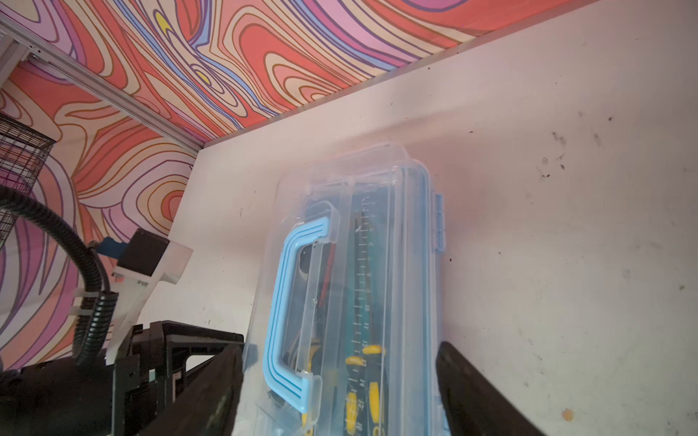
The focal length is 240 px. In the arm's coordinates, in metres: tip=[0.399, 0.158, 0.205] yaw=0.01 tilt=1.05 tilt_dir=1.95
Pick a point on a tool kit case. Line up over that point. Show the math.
Tool kit case: at (357, 364)
Where the gripper would land: (438, 352)
Gap right in the image ≈ -0.045 m
Gap up in the image ≈ -0.007 m
Image right, in the arm's axes = (cos(yaw), sin(yaw)) = (cos(0.01), sin(0.01)) = (1.000, 0.010)
Image up, in the arm's axes = (-sin(yaw), cos(yaw)) = (-0.010, 1.000)
Move = gap right * image right + gap up * image up = -0.045 * (1.000, 0.010) + (-0.007) * (-0.010, 1.000) = (-0.045, -0.007) m
Target = tip + move = (0.399, 0.158) + (-0.045, -0.007) = (0.354, 0.151) m
Distance to move = sqrt((-0.045)^2 + (-0.007)^2) = 0.046 m
Lined up before moving (within 0.02 m)? 0.046 >= 0.02, so no
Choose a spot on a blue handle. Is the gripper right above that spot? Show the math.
Blue handle: at (287, 382)
Where the gripper would land: (438, 352)
Gap right in the image ≈ -0.100 m
Gap up in the image ≈ -0.018 m
Image right, in the arm's axes = (cos(yaw), sin(yaw)) = (cos(0.01), sin(0.01)) = (1.000, 0.010)
Image up, in the arm's axes = (-sin(yaw), cos(yaw)) = (-0.010, 1.000)
Move = gap right * image right + gap up * image up = -0.100 * (1.000, 0.010) + (-0.018) * (-0.010, 1.000) = (-0.100, -0.019) m
Target = tip + move = (0.399, 0.158) + (-0.100, -0.019) = (0.299, 0.139) m
Distance to move = sqrt((-0.100)^2 + (-0.019)^2) = 0.102 m
Lined up (within 0.02 m)? 0.102 >= 0.02, so no
